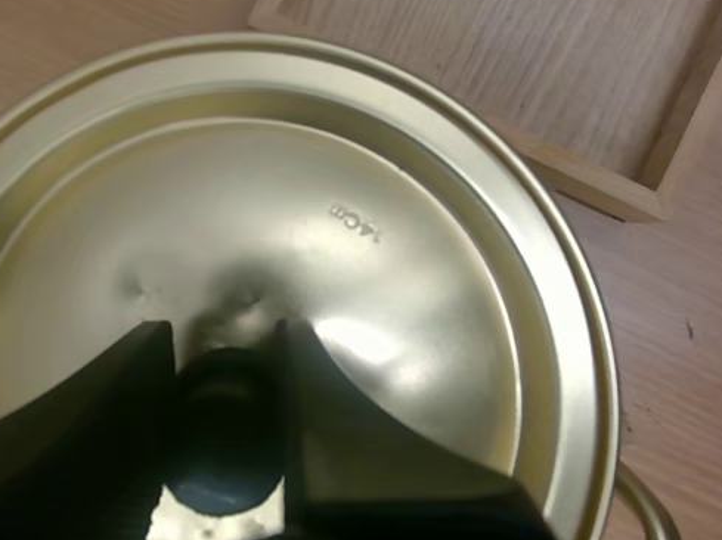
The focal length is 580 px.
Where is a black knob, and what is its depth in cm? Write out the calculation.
Location: (228, 443)
Edges: (225, 348), (225, 515)
Span in pixels = 515 - 348 = 167 px
Actual span ≈ 3.4 cm
Depth = focal length × actual span / span in pixels = 580 × 3.4 / 167 = 11.8 cm
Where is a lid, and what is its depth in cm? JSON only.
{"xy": [256, 216], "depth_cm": 14.0}
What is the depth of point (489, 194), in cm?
13.3
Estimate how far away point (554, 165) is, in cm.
19.8
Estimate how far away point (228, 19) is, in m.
0.222
